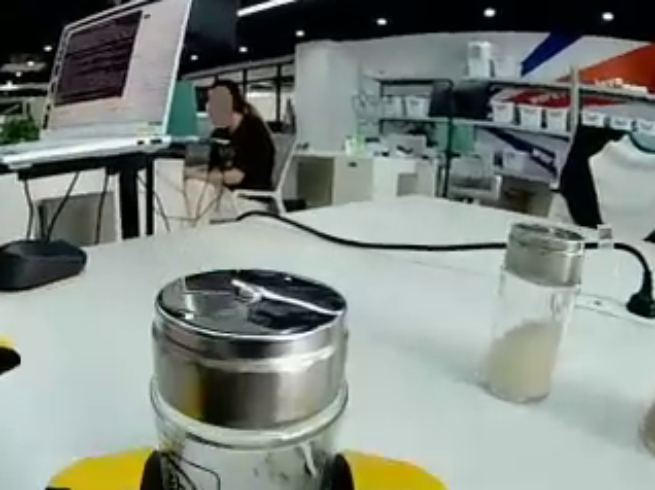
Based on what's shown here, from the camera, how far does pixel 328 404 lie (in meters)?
0.089

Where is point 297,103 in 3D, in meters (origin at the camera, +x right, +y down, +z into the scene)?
(-0.341, -1.810, 5.379)

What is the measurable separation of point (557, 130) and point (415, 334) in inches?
194.08

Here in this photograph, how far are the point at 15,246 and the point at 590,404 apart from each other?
1.489 ft

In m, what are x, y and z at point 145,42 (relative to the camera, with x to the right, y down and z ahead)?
(-0.264, -0.314, 0.568)

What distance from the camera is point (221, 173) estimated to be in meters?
2.181

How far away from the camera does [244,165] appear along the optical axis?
2.312 meters

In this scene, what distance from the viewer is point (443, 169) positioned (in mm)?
3987

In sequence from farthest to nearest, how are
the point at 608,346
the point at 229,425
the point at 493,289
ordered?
1. the point at 493,289
2. the point at 608,346
3. the point at 229,425

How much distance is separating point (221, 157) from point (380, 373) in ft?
7.197

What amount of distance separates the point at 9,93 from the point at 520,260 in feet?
21.515

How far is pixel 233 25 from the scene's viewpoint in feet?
5.417

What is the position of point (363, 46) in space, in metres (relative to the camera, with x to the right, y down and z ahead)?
(0.569, -2.659, 5.434)

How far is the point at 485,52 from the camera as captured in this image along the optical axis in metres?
4.601

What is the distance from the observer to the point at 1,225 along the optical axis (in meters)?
1.515

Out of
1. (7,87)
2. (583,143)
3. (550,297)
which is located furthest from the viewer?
(7,87)

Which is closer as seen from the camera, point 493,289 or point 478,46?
point 493,289

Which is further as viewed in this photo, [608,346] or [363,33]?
[363,33]

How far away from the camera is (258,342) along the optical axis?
7.8 centimetres

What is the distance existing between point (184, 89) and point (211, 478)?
5.825 feet

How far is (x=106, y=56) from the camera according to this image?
603 millimetres

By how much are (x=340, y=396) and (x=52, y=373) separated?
18.0cm

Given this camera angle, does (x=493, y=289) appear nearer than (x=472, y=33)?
Yes
